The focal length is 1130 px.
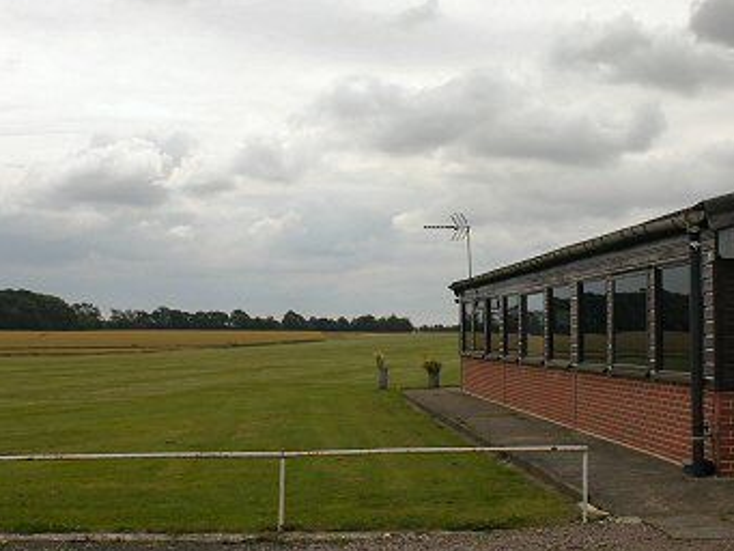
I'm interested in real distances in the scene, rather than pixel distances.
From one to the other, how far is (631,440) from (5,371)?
136 ft

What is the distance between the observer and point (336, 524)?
11.7 m

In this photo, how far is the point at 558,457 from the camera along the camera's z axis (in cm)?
1578

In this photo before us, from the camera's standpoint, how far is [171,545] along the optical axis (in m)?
10.6

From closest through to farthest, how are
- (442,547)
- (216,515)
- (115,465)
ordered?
(442,547)
(216,515)
(115,465)

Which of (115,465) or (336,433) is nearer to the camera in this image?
(115,465)

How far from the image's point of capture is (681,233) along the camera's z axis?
14.6 meters

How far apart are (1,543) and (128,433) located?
42.2 feet

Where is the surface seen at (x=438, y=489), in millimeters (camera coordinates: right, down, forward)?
(888, 2675, 14185)

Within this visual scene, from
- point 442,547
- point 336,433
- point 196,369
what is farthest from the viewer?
point 196,369

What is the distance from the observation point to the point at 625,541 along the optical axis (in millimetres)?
10273

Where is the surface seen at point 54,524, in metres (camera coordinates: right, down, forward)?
(-3.26, 2.60, 11.89)

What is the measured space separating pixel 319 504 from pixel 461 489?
1913mm

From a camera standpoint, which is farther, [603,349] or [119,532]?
[603,349]

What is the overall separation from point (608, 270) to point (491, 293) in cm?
1153

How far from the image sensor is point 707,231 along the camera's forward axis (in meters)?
13.5

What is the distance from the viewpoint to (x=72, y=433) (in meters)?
23.6

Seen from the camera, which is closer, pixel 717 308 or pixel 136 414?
pixel 717 308

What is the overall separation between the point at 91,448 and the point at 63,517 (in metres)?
8.24

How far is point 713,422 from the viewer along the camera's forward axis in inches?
532

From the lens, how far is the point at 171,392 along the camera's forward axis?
3787cm

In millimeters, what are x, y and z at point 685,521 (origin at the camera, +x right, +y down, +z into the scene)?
(3093, 2392, 11020)

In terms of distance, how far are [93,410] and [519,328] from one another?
11.9 metres
